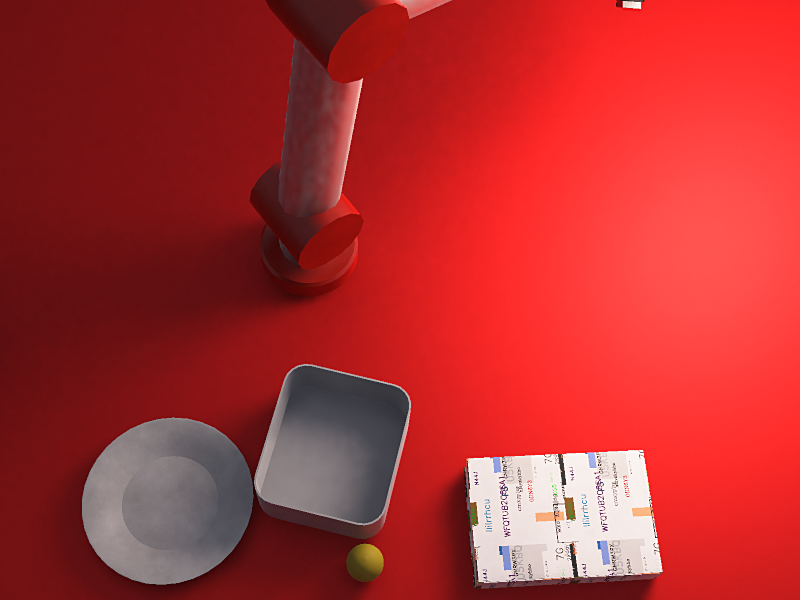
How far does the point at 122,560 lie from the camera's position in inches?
49.34

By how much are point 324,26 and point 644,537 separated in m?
0.685

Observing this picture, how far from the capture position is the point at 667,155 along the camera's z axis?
5.040 ft

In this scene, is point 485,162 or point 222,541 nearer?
point 222,541

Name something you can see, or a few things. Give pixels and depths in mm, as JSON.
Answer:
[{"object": "ball", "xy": [365, 562], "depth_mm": 1237}, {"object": "plate", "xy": [167, 501], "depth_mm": 1297}]

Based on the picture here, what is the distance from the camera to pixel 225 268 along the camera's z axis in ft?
4.706

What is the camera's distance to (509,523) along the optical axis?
1.269 m

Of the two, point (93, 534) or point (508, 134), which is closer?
point (93, 534)

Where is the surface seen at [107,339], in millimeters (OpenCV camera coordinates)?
(-369, 50, 1386)

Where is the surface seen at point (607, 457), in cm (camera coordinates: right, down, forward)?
(24.7, 18.8, 130.8)

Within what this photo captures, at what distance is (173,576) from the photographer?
1245mm

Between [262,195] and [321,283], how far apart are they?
14.4cm

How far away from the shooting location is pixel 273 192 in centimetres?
131.0

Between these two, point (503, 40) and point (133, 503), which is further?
point (503, 40)

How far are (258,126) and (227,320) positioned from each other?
0.298 meters

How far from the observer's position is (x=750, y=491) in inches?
52.51

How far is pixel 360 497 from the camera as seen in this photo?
1.309m

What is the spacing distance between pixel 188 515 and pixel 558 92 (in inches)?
30.79
